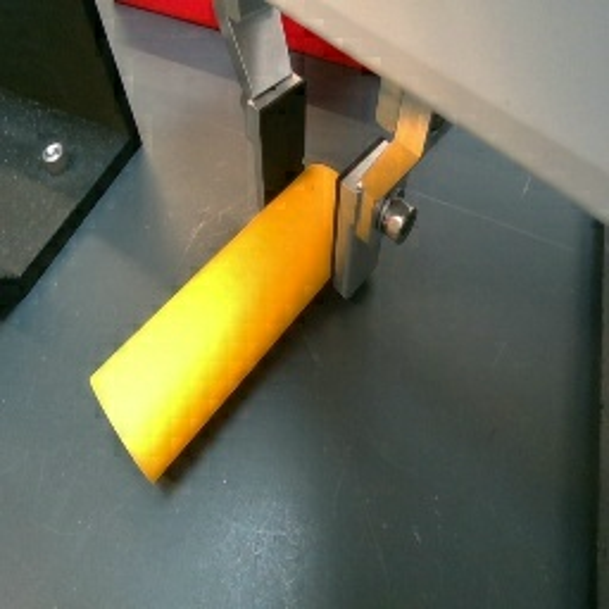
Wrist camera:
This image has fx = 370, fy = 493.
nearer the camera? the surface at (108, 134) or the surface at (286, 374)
the surface at (286, 374)

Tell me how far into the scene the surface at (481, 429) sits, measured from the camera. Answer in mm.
121mm

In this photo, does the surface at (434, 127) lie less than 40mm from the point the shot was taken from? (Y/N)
N

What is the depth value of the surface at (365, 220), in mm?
118mm

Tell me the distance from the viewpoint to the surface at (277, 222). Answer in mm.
136mm

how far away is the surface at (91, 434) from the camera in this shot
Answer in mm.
124mm

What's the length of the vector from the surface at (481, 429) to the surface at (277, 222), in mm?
88mm

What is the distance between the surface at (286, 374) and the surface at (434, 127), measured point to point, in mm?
76mm

